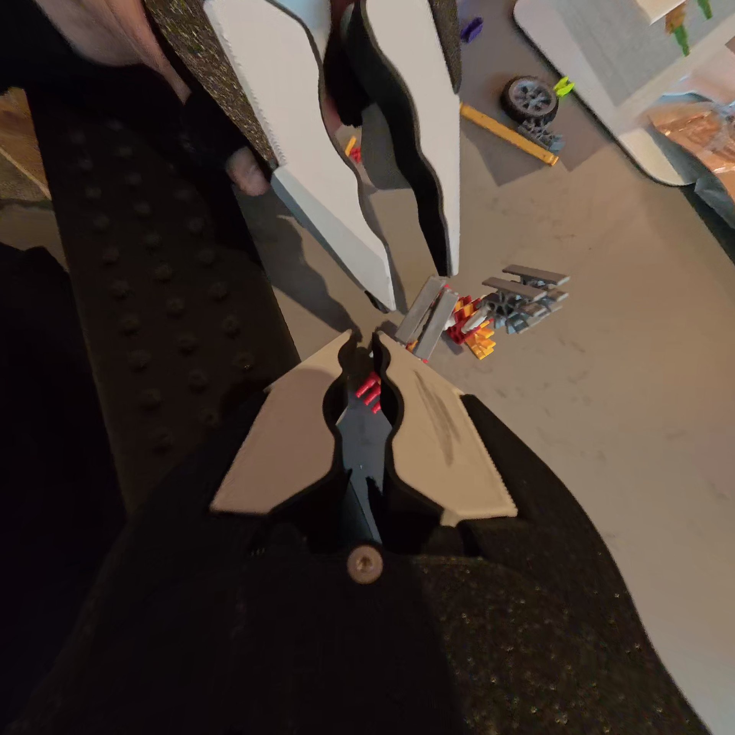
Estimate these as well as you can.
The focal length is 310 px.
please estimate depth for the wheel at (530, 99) approx. 24.6 cm
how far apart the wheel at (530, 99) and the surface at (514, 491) approx. 31.5 cm
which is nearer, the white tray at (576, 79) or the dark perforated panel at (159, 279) the dark perforated panel
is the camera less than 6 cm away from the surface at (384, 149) no
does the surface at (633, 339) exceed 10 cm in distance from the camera yes
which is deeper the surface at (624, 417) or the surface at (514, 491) the surface at (624, 417)
